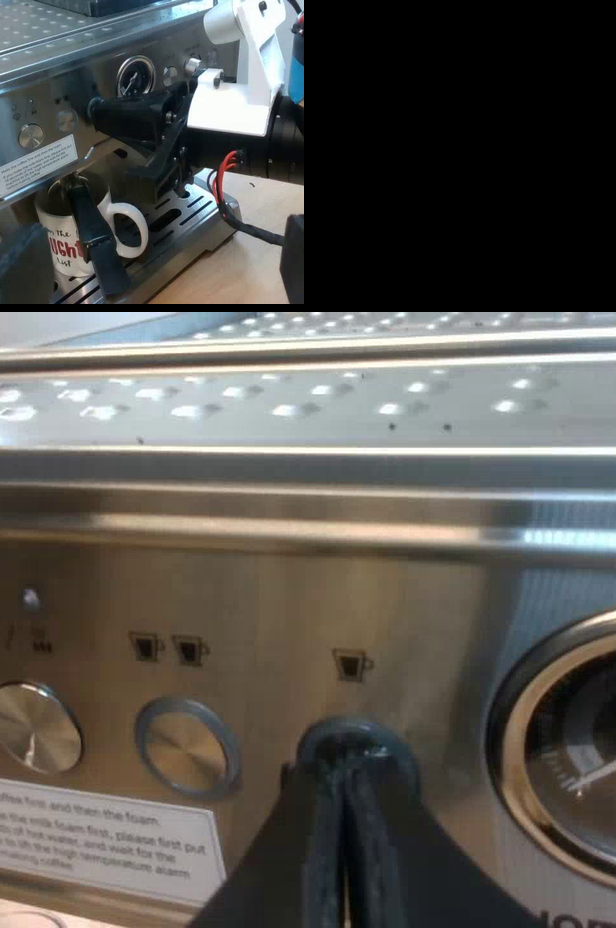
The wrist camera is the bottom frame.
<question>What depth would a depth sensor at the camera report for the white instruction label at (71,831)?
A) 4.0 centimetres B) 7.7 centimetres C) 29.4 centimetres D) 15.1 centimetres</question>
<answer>D) 15.1 centimetres</answer>
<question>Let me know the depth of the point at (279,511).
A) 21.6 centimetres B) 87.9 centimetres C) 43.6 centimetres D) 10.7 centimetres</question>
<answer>D) 10.7 centimetres</answer>
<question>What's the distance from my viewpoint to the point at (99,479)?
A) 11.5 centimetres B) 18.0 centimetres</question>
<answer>A) 11.5 centimetres</answer>
